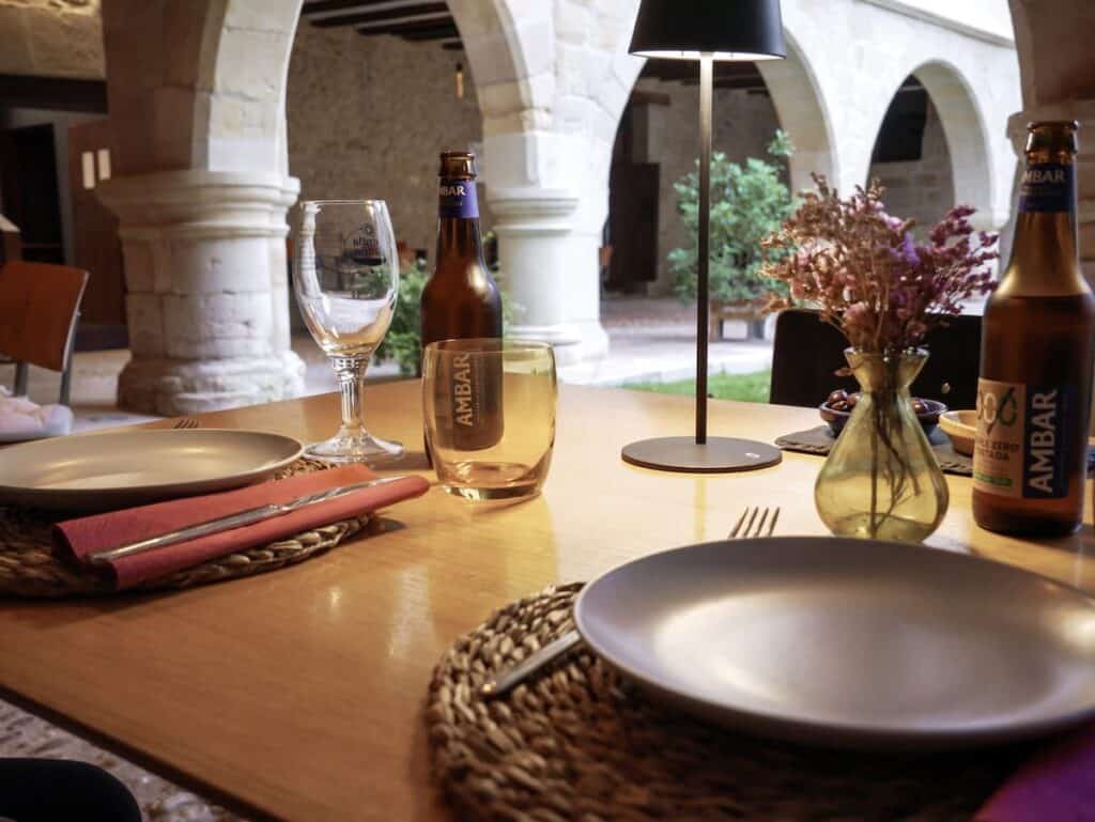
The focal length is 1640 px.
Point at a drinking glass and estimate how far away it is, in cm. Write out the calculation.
Location: (349, 308)
Endpoints: (342, 200), (355, 461)
Span in the image = √((355 - 342)² + (461 - 200)²) = 261 px
Actual span ≈ 19.6 cm
Distance = focal length × actual span / span in the image = 1640 × 19.6 / 261 = 123.2 cm
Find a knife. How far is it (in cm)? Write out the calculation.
Location: (235, 521)
Endpoints: (89, 560), (406, 475)
Span in the image = √((406 - 89)² + (560 - 475)²) = 328 px
Actual span ≈ 19.8 cm
Distance = focal length × actual span / span in the image = 1640 × 19.8 / 328 = 99.0 cm
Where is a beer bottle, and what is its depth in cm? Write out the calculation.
Location: (463, 307)
Endpoints: (452, 151), (474, 449)
Span in the image = √((474 - 452)² + (449 - 151)²) = 299 px
Actual span ≈ 22.1 cm
Distance = focal length × actual span / span in the image = 1640 × 22.1 / 299 = 121.2 cm
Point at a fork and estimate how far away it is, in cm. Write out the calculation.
Location: (574, 637)
Endpoints: (482, 696), (777, 508)
Span in the image = √((777 - 482)² + (696 - 508)²) = 350 px
Actual span ≈ 17.0 cm
Distance = focal length × actual span / span in the image = 1640 × 17.0 / 350 = 79.7 cm
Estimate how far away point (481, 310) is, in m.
1.235
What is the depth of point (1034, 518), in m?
1.013
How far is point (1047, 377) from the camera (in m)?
0.977
